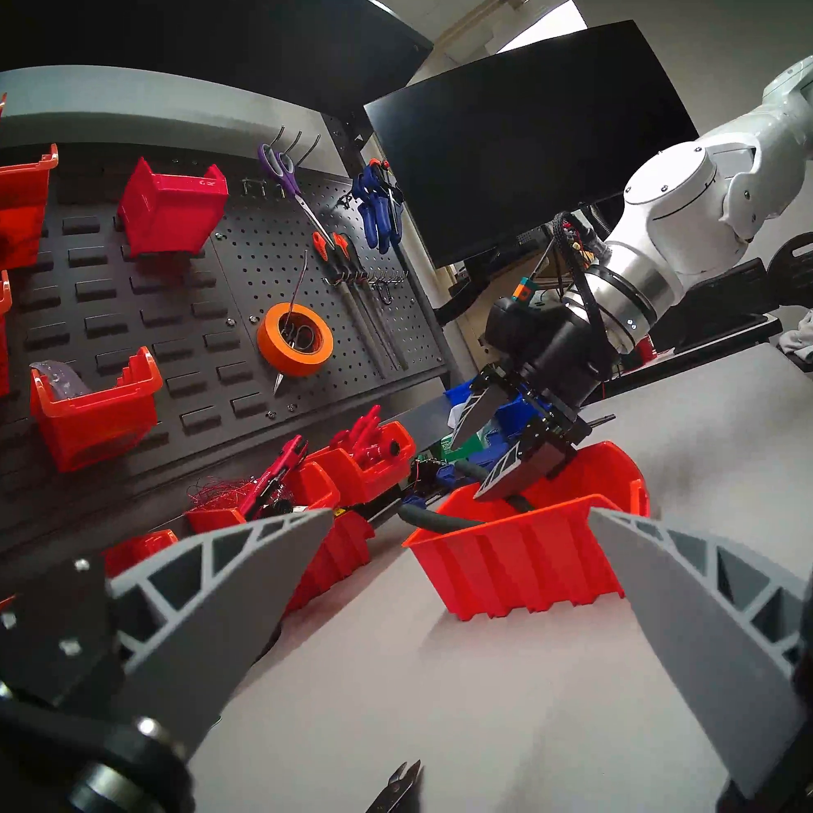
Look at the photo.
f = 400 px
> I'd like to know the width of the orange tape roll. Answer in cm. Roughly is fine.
11
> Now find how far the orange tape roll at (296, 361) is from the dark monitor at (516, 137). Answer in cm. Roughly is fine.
58
